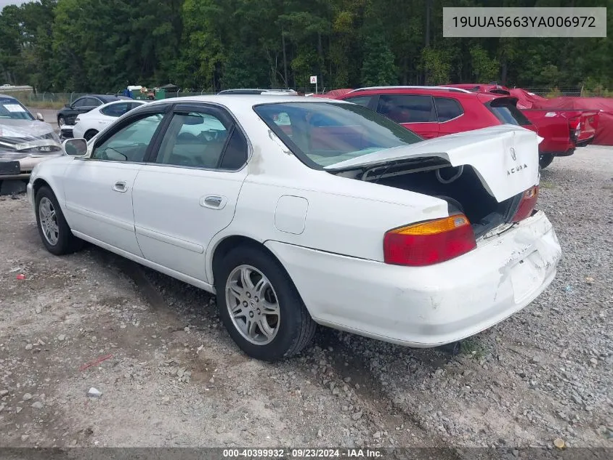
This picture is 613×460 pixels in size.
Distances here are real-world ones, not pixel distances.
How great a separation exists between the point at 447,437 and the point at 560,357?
1.16 meters

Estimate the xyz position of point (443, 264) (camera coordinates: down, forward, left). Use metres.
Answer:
(0.17, 2.55, -0.67)

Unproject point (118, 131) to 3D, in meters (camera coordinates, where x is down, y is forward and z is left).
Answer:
(-0.84, 4.47, 1.60)

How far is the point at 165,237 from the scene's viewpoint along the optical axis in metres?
3.70

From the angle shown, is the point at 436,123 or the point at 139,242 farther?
the point at 436,123

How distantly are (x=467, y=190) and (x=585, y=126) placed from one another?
322 inches

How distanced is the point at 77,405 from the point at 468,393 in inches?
85.5

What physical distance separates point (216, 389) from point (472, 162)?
1.88 meters

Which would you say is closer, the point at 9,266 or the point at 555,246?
the point at 555,246

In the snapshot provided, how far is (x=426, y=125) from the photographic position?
803cm

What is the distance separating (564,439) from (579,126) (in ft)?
27.9

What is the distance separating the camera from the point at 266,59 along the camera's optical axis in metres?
55.8

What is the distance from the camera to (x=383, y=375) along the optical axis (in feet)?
10.3

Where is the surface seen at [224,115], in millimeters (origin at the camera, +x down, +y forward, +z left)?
(-770, 3513, 548)

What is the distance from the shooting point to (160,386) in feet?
9.96

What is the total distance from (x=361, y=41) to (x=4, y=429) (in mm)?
51482

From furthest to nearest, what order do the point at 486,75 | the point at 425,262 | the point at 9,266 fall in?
1. the point at 486,75
2. the point at 9,266
3. the point at 425,262

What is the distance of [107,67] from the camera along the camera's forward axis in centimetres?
6648

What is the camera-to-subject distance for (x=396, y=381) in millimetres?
3088

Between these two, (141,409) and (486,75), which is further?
(486,75)

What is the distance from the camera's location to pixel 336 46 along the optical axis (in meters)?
51.0

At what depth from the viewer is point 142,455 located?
8.12 feet

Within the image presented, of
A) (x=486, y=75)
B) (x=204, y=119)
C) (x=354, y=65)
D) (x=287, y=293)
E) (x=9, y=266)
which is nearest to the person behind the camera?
(x=287, y=293)
